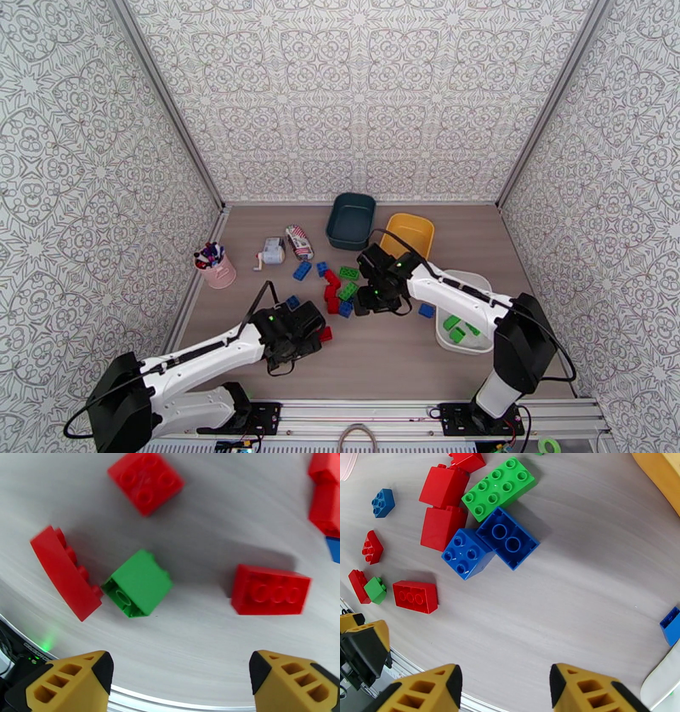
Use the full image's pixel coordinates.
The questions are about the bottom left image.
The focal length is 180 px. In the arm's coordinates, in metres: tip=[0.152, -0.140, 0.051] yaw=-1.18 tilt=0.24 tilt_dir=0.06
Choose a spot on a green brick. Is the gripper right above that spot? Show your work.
Green brick: pixel (137, 582)
Going straight down, the gripper lands at: (172, 628)
Gap right in the image ≈ -0.021 m
Gap up in the image ≈ 0.042 m
Image right, in the arm's axes = (cos(yaw), sin(yaw)) = (cos(-1.18), sin(-1.18)) = (0.381, -0.925)
Image up, in the arm's axes = (-sin(yaw), cos(yaw)) = (0.925, 0.381)
Move = gap right × image right + gap up × image up = -0.021 × (0.381, -0.925) + 0.042 × (0.925, 0.381) = (0.031, 0.035) m
New position = tip + move = (0.152, -0.140) + (0.031, 0.035) = (0.183, -0.105) m
Length of the move = √(0.031² + 0.035²) = 0.047 m
Lined up (within 0.02 m)? 0.047 ≥ 0.02, so no
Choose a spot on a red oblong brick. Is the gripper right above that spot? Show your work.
Red oblong brick: pixel (270, 589)
Going straight down, the gripper lands at: (172, 628)
Gap right in the image ≈ 0.067 m
Gap up in the image ≈ 0.036 m
Image right, in the arm's axes = (cos(yaw), sin(yaw)) = (cos(-1.18), sin(-1.18)) = (0.381, -0.925)
Image up, in the arm's axes = (-sin(yaw), cos(yaw)) = (0.925, 0.381)
Move = gap right × image right + gap up × image up = 0.067 × (0.381, -0.925) + 0.036 × (0.925, 0.381) = (0.059, -0.048) m
New position = tip + move = (0.152, -0.140) + (0.059, -0.048) = (0.211, -0.188) m
Length of the move = √(0.059² + (-0.048)²) = 0.076 m
Lined up (within 0.02 m)? 0.076 ≥ 0.02, so no
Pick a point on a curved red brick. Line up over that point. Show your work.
Curved red brick: pixel (64, 572)
Going straight down, the gripper lands at: (172, 628)
Gap right in the image ≈ -0.068 m
Gap up in the image ≈ 0.051 m
Image right, in the arm's axes = (cos(yaw), sin(yaw)) = (cos(-1.18), sin(-1.18)) = (0.381, -0.925)
Image up, in the arm's axes = (-sin(yaw), cos(yaw)) = (0.925, 0.381)
Move = gap right × image right + gap up × image up = -0.068 × (0.381, -0.925) + 0.051 × (0.925, 0.381) = (0.021, 0.082) m
New position = tip + move = (0.152, -0.140) + (0.021, 0.082) = (0.173, -0.058) m
Length of the move = √(0.021² + 0.082²) = 0.085 m
Lined up before the move (within 0.02 m)? 0.085 ≥ 0.02, so no
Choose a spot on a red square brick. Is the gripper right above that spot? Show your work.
Red square brick: pixel (146, 481)
Going straight down, the gripper lands at: (172, 628)
Gap right in the image ≈ -0.017 m
Gap up in the image ≈ 0.102 m
Image right, in the arm's axes = (cos(yaw), sin(yaw)) = (cos(-1.18), sin(-1.18)) = (0.381, -0.925)
Image up, in the arm's axes = (-sin(yaw), cos(yaw)) = (0.925, 0.381)
Move = gap right × image right + gap up × image up = -0.017 × (0.381, -0.925) + 0.102 × (0.925, 0.381) = (0.088, 0.055) m
New position = tip + move = (0.152, -0.140) + (0.088, 0.055) = (0.240, -0.085) m
Length of the move = √(0.088² + 0.055²) = 0.104 m
Lined up (within 0.02 m)? 0.104 ≥ 0.02, so no
